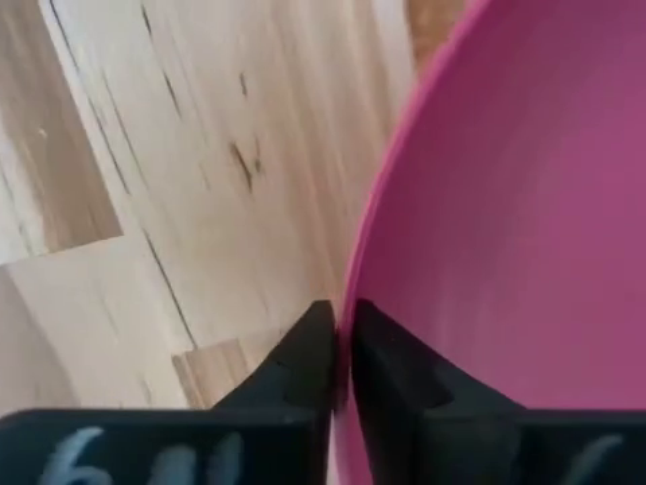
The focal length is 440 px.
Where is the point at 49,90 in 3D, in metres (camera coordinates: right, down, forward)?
(-0.072, -0.040, 0.111)

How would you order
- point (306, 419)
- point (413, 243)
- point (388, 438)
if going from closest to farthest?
point (306, 419), point (388, 438), point (413, 243)

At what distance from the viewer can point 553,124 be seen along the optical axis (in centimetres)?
11.7

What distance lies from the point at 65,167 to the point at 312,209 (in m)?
0.07

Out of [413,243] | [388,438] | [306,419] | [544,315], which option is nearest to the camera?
[306,419]

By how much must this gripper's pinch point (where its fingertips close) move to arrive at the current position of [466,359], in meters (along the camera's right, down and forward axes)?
(0.036, 0.014, 0.019)

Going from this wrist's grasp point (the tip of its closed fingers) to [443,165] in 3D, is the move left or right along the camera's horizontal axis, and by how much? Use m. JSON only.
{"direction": "right", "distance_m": 0.024}

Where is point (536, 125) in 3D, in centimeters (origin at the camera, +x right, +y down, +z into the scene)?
(5.5, -3.0, 11.5)

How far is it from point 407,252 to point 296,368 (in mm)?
53

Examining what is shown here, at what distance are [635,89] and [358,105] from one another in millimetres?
73

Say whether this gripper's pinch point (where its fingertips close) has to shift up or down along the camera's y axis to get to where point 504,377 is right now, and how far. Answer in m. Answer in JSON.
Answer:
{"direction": "down", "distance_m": 0.021}

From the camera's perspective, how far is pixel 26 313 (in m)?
0.12

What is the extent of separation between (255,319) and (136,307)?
3.6 cm

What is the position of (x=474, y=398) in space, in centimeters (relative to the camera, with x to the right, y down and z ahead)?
(2.1, 2.2, 6.2)

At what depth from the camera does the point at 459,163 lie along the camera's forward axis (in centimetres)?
11.1

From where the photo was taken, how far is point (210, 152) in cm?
12.1

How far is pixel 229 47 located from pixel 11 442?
0.10 metres

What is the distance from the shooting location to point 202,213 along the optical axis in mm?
125

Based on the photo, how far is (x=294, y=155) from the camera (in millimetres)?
124

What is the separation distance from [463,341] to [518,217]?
38 millimetres

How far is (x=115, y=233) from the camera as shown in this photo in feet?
0.40

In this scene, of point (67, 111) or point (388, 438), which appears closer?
point (388, 438)

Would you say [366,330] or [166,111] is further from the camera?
[166,111]

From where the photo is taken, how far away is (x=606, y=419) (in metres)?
0.04

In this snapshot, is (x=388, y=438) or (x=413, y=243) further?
(x=413, y=243)

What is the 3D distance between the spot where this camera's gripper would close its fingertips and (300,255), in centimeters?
3.0

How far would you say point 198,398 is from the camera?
0.459 ft
